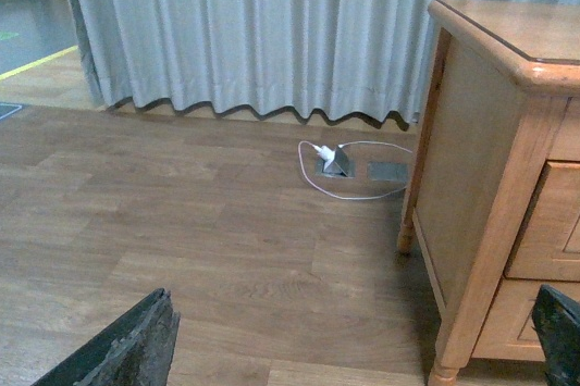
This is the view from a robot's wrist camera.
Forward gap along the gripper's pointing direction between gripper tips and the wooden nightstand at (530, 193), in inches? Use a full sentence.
Along the gripper's pointing direction, the wooden nightstand at (530, 193) lies ahead of the fingertips by 12.4 inches.
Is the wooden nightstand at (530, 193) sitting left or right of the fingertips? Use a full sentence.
With respect to the fingers, the wooden nightstand at (530, 193) is located on the right.
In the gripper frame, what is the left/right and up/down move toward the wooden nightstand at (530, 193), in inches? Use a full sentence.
The sideways and vertical offset from the gripper's axis to the wooden nightstand at (530, 193) is 8.6 inches to the right and 5.1 inches down.
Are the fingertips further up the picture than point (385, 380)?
Yes.
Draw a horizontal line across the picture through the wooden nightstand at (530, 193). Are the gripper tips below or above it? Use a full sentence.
In the picture, the gripper tips are below the wooden nightstand at (530, 193).
